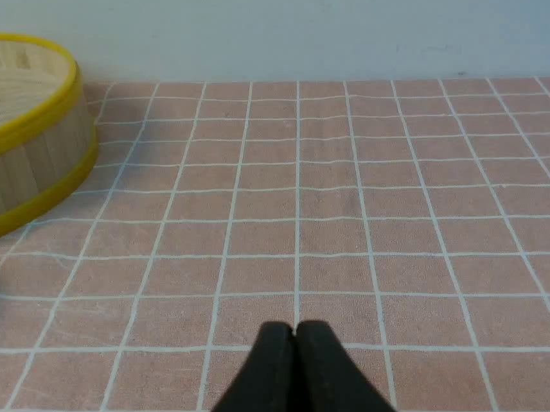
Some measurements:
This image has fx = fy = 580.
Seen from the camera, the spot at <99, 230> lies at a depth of 40.7 cm.
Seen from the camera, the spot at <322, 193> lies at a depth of 43.4 cm.
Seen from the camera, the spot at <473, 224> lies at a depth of 39.5 cm.
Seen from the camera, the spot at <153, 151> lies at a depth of 49.8 cm.
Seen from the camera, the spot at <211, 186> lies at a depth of 44.9 cm.
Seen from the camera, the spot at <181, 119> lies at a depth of 54.5 cm.
